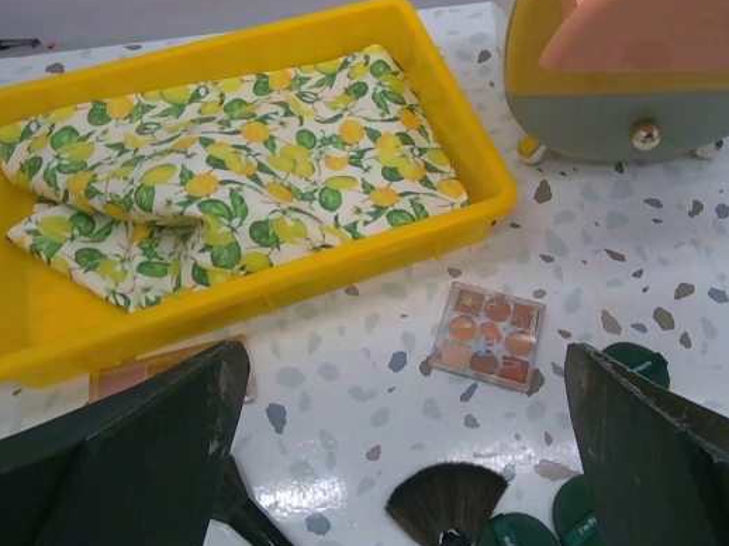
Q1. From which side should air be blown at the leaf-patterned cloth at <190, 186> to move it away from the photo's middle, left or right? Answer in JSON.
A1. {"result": "right"}

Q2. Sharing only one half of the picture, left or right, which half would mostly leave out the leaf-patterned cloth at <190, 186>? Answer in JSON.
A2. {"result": "right"}

